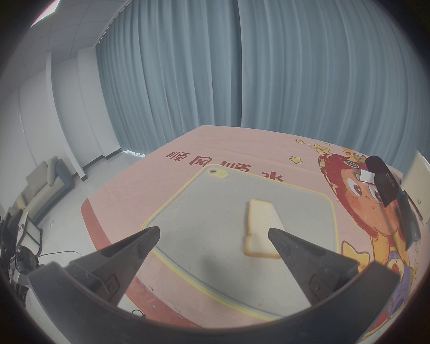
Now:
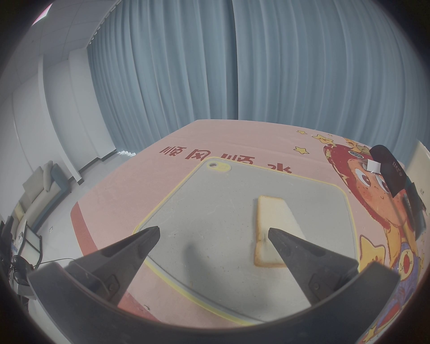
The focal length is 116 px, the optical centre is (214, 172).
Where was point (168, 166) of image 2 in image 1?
[173, 171]
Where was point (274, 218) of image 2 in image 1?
[263, 218]
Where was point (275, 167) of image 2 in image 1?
[268, 175]
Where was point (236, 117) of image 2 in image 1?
[239, 124]
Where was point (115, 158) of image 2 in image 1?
[119, 157]
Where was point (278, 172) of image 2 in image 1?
[270, 180]
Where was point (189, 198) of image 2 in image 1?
[191, 200]
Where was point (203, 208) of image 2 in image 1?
[202, 208]
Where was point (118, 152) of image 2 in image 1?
[123, 151]
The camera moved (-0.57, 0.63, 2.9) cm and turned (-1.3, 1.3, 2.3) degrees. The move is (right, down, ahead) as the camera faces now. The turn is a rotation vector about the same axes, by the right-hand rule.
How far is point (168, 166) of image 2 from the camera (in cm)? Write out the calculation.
In image 1: (173, 171)
Lens distortion: small
Corrected for the turn = (173, 171) rotated by (1.3, -1.3, -2.3) degrees = (170, 170)
Disparity in y = 170 - 166 = 4 px, too small to triangulate
Estimated depth ≈ 22.8 cm
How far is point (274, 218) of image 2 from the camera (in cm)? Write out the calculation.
In image 1: (263, 218)
Lens distortion: too large to triangulate
Estimated depth ≈ 10.8 cm
